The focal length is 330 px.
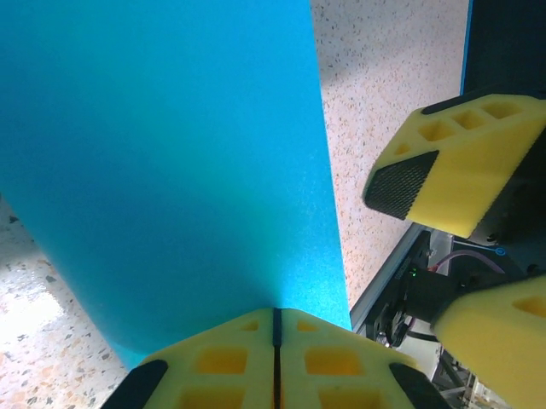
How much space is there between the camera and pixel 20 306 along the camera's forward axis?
10.2 centimetres

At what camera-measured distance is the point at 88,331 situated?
120 millimetres

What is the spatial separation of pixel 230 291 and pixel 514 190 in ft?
0.367

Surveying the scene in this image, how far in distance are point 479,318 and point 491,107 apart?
0.265 feet

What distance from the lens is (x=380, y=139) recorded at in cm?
29.9

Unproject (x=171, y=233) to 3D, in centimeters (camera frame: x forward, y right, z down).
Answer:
(7.4, -2.3, 0.6)

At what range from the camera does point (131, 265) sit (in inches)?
2.98

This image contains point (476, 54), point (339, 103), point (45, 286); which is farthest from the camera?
point (476, 54)

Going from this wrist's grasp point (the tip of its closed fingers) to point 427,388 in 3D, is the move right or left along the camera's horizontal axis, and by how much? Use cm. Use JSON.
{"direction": "right", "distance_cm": 2.5}

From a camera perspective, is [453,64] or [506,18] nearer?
[453,64]

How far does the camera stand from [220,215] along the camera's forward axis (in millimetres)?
75

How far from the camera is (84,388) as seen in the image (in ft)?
0.404

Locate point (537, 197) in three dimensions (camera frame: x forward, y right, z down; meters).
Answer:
(0.127, 0.103, -0.003)

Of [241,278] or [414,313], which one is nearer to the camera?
[241,278]

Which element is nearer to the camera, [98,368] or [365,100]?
[98,368]

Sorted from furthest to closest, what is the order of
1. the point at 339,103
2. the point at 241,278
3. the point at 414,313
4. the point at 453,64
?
1. the point at 453,64
2. the point at 414,313
3. the point at 339,103
4. the point at 241,278

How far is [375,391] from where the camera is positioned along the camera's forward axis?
0.056m

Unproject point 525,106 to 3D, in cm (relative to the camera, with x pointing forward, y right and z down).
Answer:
(10.9, 8.4, -3.3)

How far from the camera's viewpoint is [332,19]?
0.672ft

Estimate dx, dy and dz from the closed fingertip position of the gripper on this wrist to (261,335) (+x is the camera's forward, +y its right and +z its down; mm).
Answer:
(-20, -4, -5)

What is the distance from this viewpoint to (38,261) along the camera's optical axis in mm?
103

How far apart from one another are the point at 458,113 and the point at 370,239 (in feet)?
0.734

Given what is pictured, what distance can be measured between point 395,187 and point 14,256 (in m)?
0.121

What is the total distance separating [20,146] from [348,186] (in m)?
0.222

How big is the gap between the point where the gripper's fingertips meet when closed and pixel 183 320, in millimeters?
26

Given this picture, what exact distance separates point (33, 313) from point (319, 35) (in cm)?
19.5

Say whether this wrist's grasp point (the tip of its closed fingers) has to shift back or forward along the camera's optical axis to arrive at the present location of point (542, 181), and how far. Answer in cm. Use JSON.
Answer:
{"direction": "forward", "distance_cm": 2.9}
